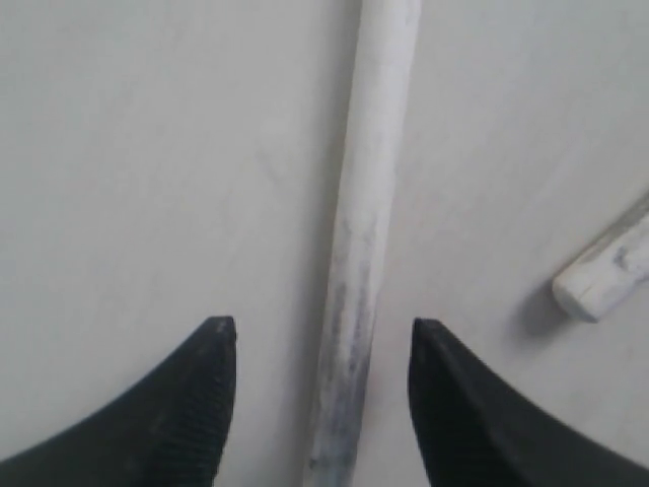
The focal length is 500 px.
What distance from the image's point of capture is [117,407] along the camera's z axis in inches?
3.03

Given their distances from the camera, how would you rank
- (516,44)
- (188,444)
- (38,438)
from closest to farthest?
(188,444), (516,44), (38,438)

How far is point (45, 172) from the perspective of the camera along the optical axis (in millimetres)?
140

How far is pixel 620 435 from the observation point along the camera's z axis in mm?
147

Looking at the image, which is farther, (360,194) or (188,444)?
(360,194)

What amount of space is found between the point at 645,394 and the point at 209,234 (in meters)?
0.133

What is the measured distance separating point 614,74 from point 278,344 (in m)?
0.116

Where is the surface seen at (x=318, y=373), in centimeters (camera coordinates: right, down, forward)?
(-0.1, 4.3, 14.2)

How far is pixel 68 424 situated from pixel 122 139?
0.286 feet

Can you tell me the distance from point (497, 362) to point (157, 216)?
0.346 ft

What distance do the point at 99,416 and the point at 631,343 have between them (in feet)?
0.453

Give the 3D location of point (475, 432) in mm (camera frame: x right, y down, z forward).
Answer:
(23, 32, 77)

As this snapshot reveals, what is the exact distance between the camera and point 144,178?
139mm

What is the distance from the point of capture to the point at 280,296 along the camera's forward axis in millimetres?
143

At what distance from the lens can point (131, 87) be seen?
13.5 centimetres

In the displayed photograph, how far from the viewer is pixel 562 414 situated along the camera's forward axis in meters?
0.147

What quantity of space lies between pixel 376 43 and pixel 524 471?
0.333 feet

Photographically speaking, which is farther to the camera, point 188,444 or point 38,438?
point 38,438

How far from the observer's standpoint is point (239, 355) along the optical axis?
0.146 meters

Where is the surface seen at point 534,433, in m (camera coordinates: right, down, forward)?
(0.031, 0.031, 0.072)

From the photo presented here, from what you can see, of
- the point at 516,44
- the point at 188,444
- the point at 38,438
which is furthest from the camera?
the point at 38,438

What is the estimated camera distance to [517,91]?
0.132 m
